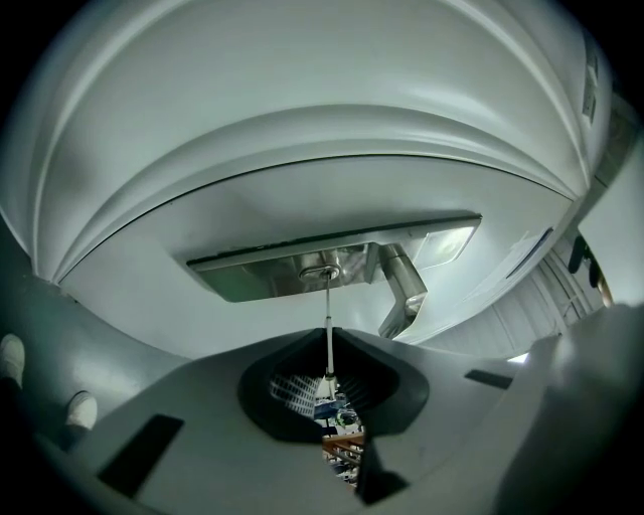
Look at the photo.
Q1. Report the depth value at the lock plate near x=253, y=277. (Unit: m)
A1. Approximately 0.134 metres.

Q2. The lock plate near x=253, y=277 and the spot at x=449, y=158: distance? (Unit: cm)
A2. Just about 19.1 centimetres.

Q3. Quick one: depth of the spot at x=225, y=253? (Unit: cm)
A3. Roughly 12.2 centimetres.

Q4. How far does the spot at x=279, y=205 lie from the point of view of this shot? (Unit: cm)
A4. The depth is 10.0 centimetres.

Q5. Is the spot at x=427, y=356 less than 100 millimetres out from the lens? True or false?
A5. True

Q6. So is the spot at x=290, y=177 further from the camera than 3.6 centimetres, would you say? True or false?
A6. True

